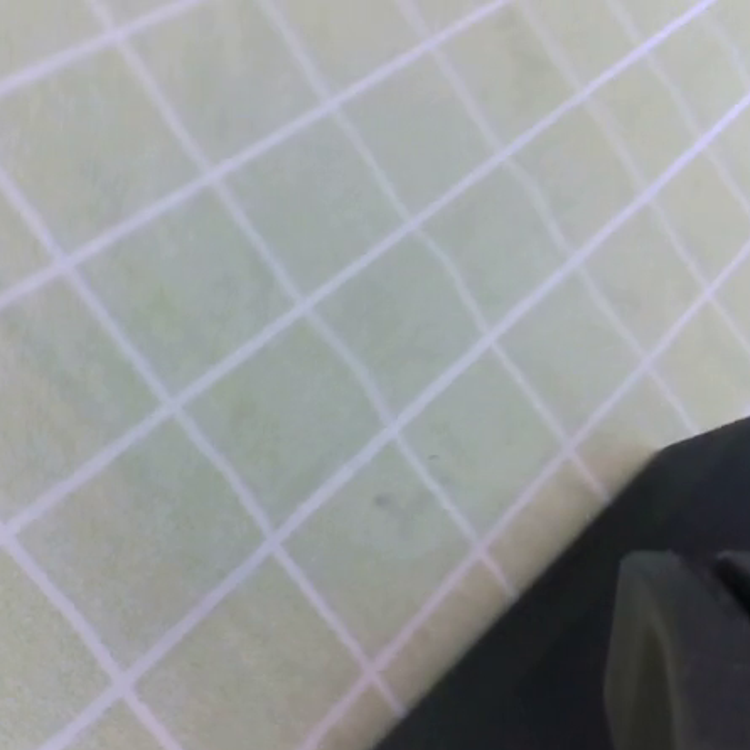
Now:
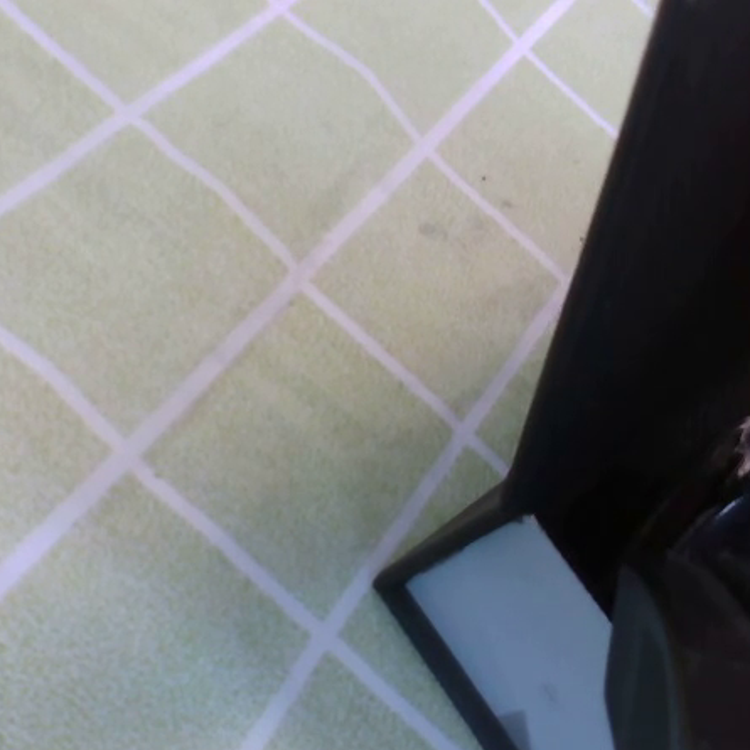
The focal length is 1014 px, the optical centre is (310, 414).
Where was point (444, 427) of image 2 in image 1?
[362, 669]
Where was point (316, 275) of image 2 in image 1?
[288, 539]
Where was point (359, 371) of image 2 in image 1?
[307, 620]
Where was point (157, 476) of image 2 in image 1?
[146, 702]
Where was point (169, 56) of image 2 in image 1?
[209, 352]
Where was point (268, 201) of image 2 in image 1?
[263, 477]
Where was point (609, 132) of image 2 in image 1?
[543, 415]
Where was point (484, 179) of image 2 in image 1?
[434, 457]
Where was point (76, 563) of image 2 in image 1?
out of view
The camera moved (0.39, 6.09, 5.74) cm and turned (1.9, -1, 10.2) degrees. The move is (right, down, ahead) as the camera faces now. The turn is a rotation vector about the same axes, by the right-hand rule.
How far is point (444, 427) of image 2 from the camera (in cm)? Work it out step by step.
Match in image 1: (362, 669)
Lens distortion: small
Corrected for the turn = (362, 669) rotated by (-1.9, 1, -10.2) degrees = (428, 690)
Shift in y = 690 - 427 = 263 px
Pixels from centre = 690 - 414 = 276 px
Depth = (focal length * move down - pixels from centre * move ahead) / shift = (1014 * 6.09 - 276 * 5.74) / 263 = (6175.26 - 1584.24) / 263 = 4591.02 / 263 = 17.5 cm
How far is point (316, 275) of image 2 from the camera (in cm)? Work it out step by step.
Match in image 1: (288, 539)
Lens distortion: small
Corrected for the turn = (288, 539) rotated by (-1.9, 1, -10.2) degrees = (331, 573)
Shift in y = 573 - 275 = 298 px
Pixels from centre = 573 - 414 = 159 px
Depth = (focal length * move down - pixels from centre * move ahead) / shift = (1014 * 6.09 - 159 * 5.74) / 298 = (6175.26 - 912.66) / 298 = 5262.6 / 298 = 17.7 cm
